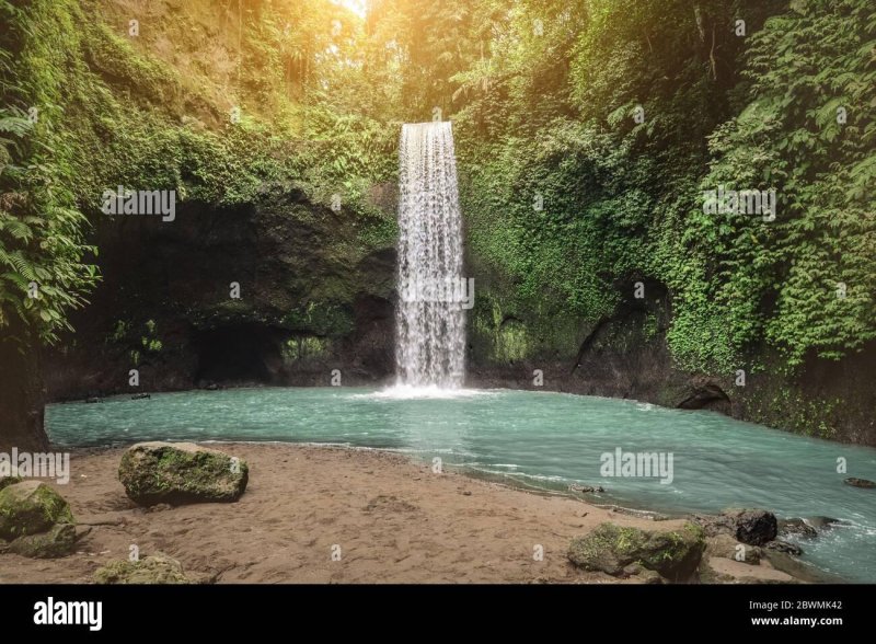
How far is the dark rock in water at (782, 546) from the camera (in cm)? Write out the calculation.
Edge pixels: (767, 543), (803, 552)
Physical size ≈ 34.1 cm
Apparent size = √((803 − 767)² + (552 − 543)²) = 37 px
Focal length ≈ 550 px
Distance = focal length × physical size ÷ apparent size = 550 × 34.1 ÷ 37 = 506.9 cm
